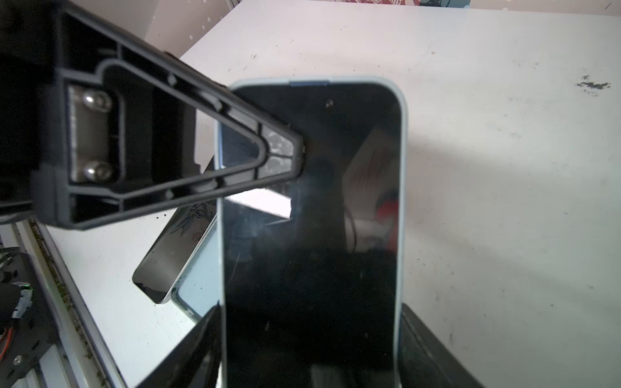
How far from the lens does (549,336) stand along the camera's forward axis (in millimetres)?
178

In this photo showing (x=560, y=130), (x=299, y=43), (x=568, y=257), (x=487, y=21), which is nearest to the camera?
(x=568, y=257)

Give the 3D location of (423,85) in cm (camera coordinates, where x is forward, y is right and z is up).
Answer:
(33.1, 17.2, 15.0)

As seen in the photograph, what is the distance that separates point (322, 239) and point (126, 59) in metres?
0.084

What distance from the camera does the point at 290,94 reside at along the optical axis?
0.081 metres

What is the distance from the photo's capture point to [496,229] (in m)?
0.221

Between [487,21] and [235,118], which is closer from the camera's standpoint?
[235,118]

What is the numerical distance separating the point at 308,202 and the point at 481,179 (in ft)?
0.837

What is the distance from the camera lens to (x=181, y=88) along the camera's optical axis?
0.074 m

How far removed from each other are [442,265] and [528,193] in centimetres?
11.9

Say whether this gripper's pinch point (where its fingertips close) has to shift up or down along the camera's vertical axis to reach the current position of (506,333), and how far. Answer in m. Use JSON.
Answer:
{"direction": "down", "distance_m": 0.063}

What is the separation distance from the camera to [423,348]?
0.070 meters

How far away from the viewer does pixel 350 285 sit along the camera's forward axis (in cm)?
8.3

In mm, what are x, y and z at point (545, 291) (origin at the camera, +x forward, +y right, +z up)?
(191, 207, -83)

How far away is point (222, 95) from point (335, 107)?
0.131 ft

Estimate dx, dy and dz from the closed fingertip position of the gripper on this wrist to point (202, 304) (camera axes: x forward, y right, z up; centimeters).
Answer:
(16.1, -12.4, -7.4)

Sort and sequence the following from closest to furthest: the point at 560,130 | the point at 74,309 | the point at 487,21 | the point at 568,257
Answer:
the point at 568,257
the point at 560,130
the point at 74,309
the point at 487,21

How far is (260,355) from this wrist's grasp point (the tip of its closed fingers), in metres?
0.023

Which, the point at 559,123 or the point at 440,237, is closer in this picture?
the point at 440,237

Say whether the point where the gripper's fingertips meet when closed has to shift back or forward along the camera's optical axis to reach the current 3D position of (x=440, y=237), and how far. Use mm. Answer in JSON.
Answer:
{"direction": "forward", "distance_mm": 136}

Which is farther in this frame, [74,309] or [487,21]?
[487,21]

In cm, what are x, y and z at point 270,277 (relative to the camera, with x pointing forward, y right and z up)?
(8.5, -1.5, -3.2)

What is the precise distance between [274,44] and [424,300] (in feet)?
1.726

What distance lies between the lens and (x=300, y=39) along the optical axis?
1.543 ft

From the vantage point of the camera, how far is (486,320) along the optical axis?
0.628 feet

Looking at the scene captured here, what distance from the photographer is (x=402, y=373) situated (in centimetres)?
8.4
